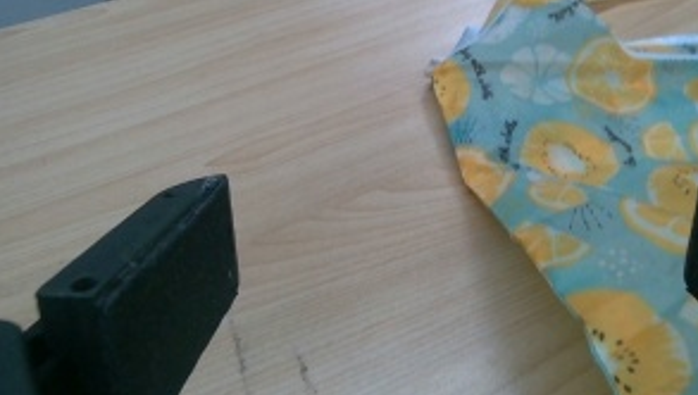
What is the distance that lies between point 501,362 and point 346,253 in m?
0.078

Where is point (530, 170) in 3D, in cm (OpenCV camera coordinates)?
(8.4, -1.3, 23.2)

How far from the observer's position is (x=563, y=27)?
26.0 centimetres

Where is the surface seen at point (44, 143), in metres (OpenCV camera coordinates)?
(-0.160, -0.029, 0.291)

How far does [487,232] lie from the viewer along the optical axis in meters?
0.227

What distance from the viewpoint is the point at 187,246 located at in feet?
0.270

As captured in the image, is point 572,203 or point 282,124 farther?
point 282,124

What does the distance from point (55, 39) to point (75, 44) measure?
0.053 feet

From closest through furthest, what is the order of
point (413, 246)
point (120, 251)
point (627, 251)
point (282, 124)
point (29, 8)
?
1. point (120, 251)
2. point (627, 251)
3. point (413, 246)
4. point (282, 124)
5. point (29, 8)

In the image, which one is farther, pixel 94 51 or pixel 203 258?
pixel 94 51

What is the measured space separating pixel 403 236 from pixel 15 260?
173 mm

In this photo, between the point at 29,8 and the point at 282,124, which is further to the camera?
the point at 29,8

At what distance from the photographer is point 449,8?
329 millimetres

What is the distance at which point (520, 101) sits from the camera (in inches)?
10.08

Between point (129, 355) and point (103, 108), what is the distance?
268 mm

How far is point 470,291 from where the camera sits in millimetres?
211

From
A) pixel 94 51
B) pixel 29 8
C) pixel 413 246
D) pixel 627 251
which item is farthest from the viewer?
pixel 29 8

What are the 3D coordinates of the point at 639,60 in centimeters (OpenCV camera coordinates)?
(16.1, -7.6, 26.6)

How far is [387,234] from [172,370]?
0.158m

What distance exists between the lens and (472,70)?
0.870 feet

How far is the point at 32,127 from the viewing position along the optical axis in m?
0.301

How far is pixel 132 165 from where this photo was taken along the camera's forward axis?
275mm

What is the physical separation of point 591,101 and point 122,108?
25.8 centimetres
